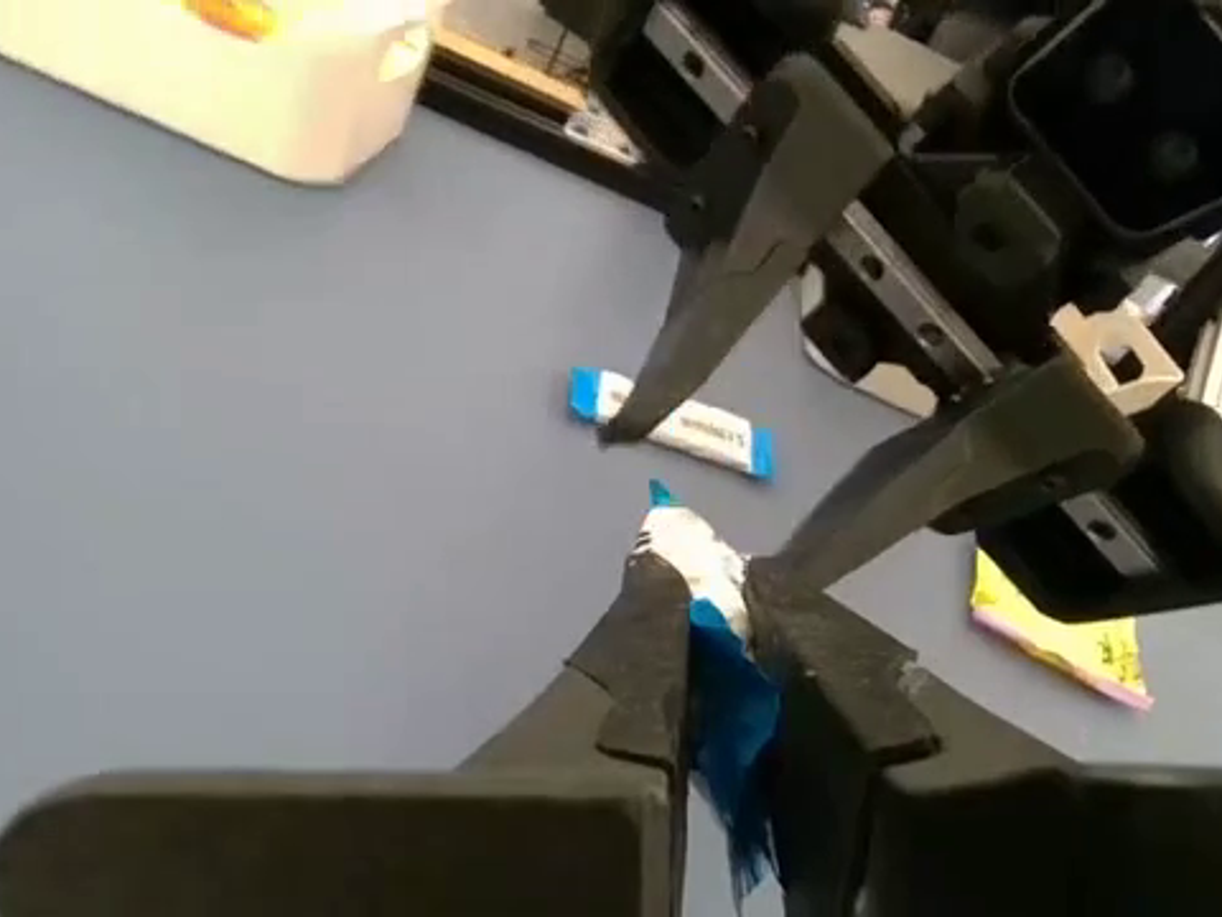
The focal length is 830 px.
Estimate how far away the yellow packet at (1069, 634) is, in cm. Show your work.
Real size ≈ 7.7 cm
Endpoints: (973, 591), (1140, 667)
Size in the image = √((1140 − 973)² + (667 − 591)²) = 183 px
Depth = focal length × real size / size in the image = 830 × 7.7 / 183 = 34.9 cm
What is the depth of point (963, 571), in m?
0.364
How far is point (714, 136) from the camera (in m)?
0.190
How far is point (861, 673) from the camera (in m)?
0.072
